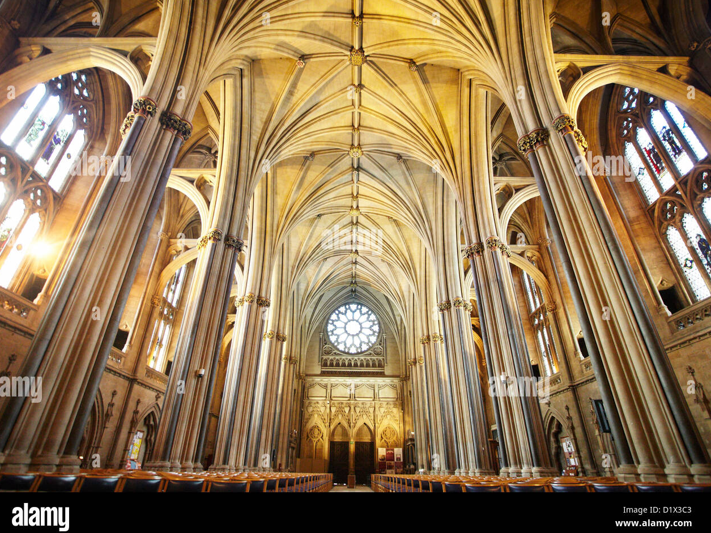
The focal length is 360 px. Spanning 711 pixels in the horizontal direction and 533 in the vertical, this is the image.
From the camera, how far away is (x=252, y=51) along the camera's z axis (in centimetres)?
1239

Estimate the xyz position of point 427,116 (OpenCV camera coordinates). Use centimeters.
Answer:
(301, -630, 1506)

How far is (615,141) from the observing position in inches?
516

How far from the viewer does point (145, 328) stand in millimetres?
15973

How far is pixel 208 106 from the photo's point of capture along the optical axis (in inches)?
560

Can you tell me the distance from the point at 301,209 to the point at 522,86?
42.9ft

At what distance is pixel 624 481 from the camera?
5.68m

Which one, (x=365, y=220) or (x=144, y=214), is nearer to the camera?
(x=144, y=214)

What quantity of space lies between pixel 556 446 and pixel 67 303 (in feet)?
63.4

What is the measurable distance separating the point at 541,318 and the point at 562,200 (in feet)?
42.6

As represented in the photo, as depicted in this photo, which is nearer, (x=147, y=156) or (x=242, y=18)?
(x=147, y=156)

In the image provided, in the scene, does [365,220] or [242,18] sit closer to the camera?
[242,18]

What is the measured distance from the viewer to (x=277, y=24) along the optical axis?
1193 cm

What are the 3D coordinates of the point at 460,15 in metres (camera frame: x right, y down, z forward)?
(3.29, -7.85, 11.25)

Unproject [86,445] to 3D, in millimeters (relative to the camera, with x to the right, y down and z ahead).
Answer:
(-9818, 6541, 12968)

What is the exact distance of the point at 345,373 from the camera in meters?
32.3

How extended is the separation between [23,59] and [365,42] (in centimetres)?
1044

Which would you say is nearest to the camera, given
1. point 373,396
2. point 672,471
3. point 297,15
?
point 672,471

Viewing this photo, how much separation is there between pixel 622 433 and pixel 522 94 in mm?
7836

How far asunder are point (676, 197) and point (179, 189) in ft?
56.8

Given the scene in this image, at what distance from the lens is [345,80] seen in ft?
49.4

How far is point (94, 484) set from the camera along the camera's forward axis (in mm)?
3128

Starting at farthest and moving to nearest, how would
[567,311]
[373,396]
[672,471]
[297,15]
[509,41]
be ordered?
1. [373,396]
2. [567,311]
3. [297,15]
4. [509,41]
5. [672,471]
